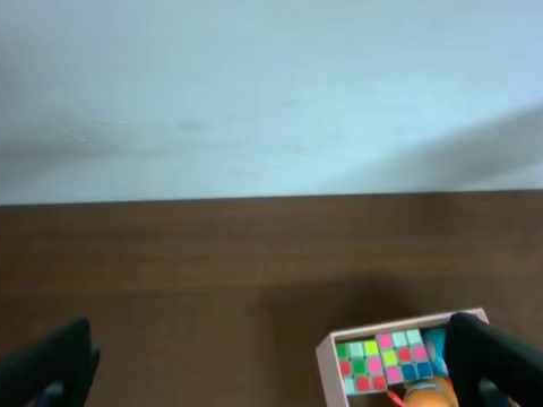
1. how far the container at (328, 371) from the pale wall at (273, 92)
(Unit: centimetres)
33.3 cm
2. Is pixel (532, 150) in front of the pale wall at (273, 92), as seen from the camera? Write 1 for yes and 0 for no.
0
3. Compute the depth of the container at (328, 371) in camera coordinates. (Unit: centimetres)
42.7 cm
